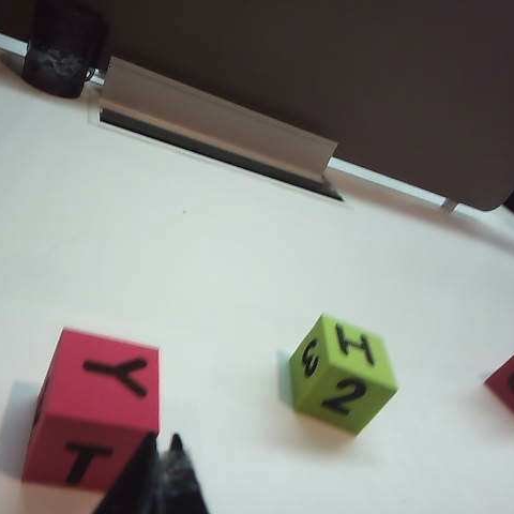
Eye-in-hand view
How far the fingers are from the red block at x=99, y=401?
roughly 127 mm
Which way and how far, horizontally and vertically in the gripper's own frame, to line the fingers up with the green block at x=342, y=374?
93 mm to the right, then 138 mm down
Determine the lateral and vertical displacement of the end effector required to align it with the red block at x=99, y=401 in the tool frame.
40 mm to the left, then 79 mm down
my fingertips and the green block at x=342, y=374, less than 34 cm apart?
yes
